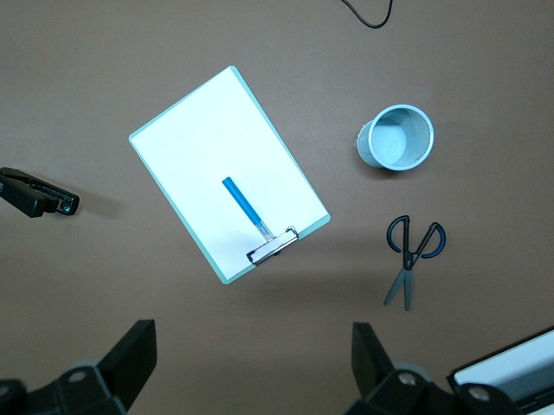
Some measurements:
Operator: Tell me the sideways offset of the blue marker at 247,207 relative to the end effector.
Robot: Left 3.9 cm
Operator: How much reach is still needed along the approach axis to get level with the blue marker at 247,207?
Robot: 40.4 cm
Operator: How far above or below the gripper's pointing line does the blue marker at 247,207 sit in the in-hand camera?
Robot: Up 1.5 cm
